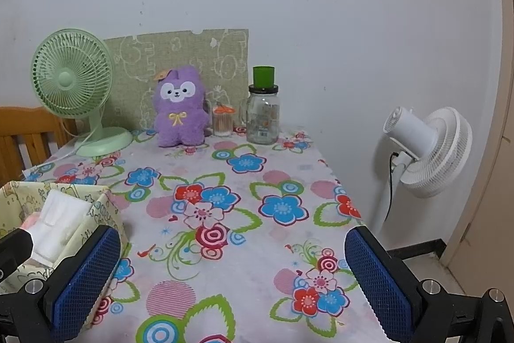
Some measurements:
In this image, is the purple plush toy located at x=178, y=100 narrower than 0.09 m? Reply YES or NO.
NO

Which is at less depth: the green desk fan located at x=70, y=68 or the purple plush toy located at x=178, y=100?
the green desk fan

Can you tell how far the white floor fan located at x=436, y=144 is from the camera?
0.620 m

